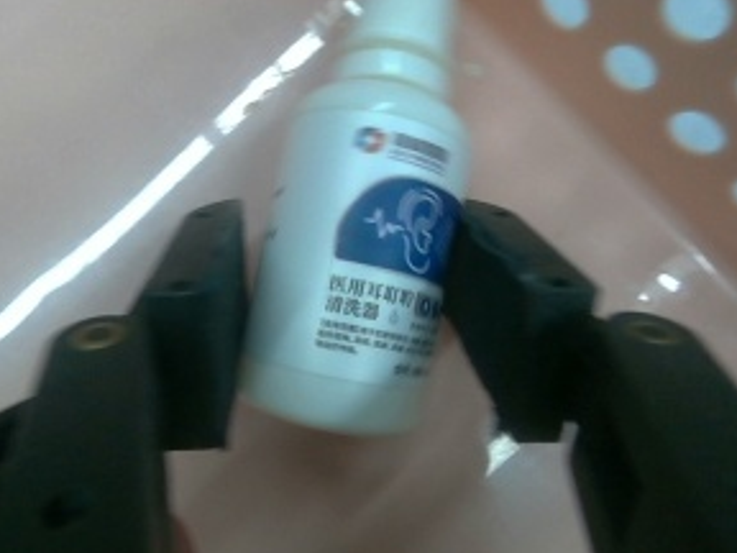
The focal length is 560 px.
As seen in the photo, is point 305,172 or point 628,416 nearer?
point 628,416

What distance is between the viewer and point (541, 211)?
113mm

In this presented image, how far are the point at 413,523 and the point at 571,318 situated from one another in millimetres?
54

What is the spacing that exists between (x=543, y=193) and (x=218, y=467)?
83mm

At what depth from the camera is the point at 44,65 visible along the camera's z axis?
0.352 ft

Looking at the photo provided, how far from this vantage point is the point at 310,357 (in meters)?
0.086

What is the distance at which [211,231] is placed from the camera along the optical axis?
0.289ft

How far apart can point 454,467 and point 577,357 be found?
0.040 meters

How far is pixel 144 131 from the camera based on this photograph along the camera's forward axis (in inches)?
4.26

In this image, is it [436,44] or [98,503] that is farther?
[436,44]

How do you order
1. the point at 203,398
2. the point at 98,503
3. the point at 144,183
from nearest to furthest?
the point at 98,503 → the point at 203,398 → the point at 144,183

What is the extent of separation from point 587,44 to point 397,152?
0.129 ft

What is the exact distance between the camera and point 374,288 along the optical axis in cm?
8.7

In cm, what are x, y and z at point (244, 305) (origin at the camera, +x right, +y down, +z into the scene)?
(-2.2, 0.5, 9.5)

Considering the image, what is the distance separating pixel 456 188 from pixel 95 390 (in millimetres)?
63

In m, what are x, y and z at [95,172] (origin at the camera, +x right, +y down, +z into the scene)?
(-0.055, -0.021, 0.107)

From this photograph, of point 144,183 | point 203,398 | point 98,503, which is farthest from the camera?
point 144,183

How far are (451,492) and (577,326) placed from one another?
4.7 cm

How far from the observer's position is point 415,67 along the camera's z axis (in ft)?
0.300

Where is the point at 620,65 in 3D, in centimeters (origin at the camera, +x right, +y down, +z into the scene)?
(4.1, -3.5, 9.6)

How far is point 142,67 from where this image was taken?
0.109m

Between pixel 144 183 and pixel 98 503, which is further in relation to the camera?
pixel 144 183

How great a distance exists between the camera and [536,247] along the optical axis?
0.087m
